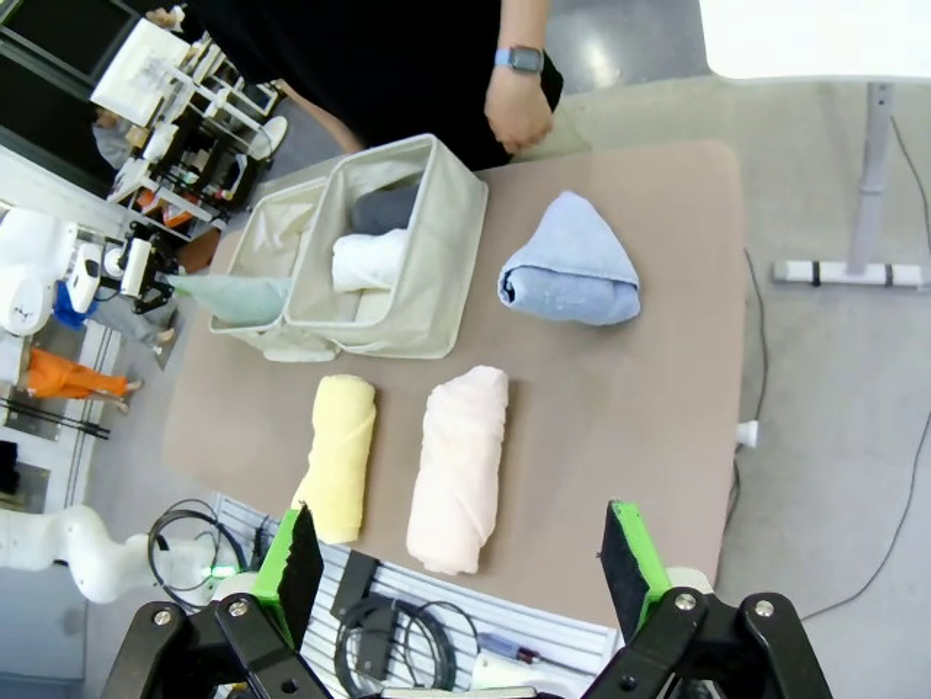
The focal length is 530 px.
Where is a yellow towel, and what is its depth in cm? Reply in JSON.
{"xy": [330, 488], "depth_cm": 68.1}
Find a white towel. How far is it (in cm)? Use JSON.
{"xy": [454, 508], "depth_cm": 56.8}
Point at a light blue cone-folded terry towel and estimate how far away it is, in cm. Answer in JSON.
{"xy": [573, 273], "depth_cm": 50.8}
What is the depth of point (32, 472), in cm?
333.1
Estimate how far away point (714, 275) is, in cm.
55.1
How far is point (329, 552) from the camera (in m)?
0.923
